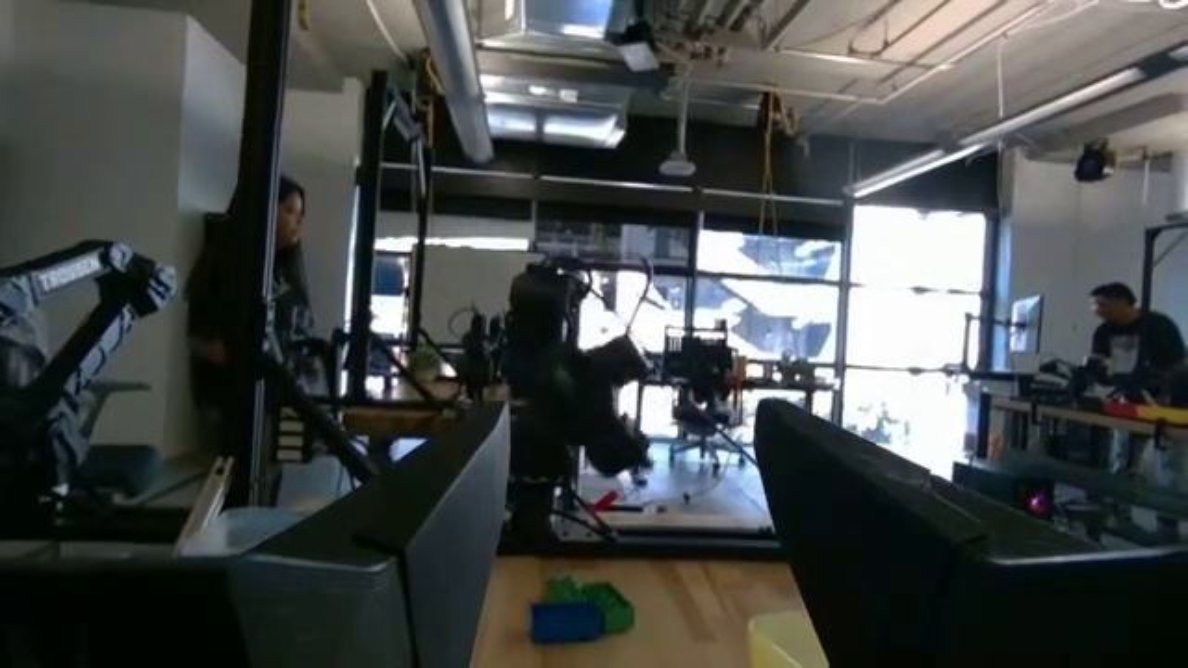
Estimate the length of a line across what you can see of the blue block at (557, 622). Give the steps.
Actual span ≈ 6.6 cm
Edges: (531, 622), (602, 622)
Apparent span = 602 − 531 = 71 px
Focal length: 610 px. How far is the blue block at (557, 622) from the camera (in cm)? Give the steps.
Distance = focal length × actual span ÷ apparent span = 610 × 6.6 ÷ 71 = 56.7 cm
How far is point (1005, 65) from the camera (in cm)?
376.5
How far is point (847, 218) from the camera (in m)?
4.91
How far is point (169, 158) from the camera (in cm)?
325.0
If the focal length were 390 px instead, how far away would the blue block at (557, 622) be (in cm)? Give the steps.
Distance = focal length × actual span ÷ apparent span = 390 × 6.6 ÷ 71 = 36.3 cm
